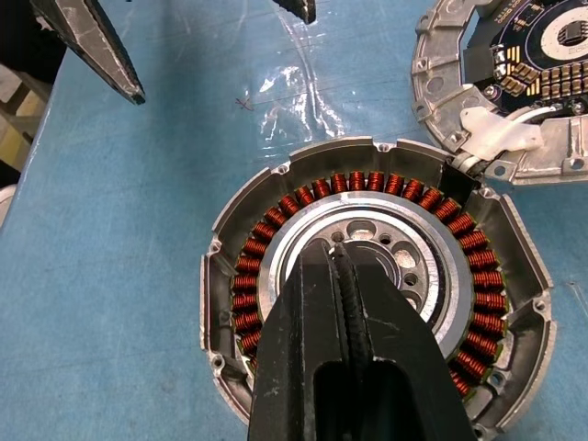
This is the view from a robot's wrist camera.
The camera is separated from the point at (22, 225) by 18.4 cm.
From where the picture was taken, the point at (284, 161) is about 17.6 cm away.
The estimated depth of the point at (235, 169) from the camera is 17.8 cm.
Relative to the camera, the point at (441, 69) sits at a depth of 12.4 cm.
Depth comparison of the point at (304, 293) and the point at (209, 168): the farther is the point at (209, 168).
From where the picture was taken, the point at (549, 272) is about 13.2 cm away.
